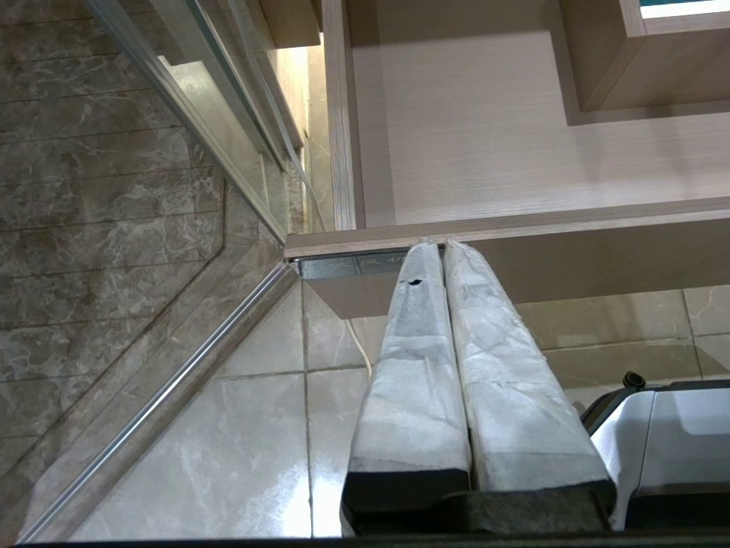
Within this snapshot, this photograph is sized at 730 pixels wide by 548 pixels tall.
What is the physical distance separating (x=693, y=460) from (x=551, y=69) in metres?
0.434

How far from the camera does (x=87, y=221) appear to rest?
0.809 metres

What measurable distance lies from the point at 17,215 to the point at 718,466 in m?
1.011

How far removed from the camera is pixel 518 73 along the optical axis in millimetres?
549

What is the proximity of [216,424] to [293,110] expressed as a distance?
1.539 feet

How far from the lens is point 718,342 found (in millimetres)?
699

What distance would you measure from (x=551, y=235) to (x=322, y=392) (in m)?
0.500

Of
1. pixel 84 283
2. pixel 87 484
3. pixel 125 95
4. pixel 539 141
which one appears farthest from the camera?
pixel 125 95

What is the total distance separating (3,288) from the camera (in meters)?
0.786

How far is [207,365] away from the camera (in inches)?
28.47

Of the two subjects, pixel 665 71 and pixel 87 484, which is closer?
pixel 665 71

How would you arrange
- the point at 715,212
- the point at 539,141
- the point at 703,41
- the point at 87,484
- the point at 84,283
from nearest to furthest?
the point at 715,212, the point at 703,41, the point at 539,141, the point at 87,484, the point at 84,283

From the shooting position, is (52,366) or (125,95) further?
(125,95)

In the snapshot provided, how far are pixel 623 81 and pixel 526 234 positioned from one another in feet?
0.944

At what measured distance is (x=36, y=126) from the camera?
34.27 inches

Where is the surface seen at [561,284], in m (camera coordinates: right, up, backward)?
(0.157, -0.009, -0.388)

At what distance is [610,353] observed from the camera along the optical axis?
27.95 inches

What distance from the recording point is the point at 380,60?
0.566 metres

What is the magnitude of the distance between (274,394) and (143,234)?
331mm

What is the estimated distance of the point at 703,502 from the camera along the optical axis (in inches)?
17.26

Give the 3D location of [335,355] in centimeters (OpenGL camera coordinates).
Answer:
(-4.7, -12.3, -74.3)

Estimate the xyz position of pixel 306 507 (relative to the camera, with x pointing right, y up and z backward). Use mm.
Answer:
(-84, -328, -686)

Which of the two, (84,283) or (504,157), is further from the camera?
(84,283)
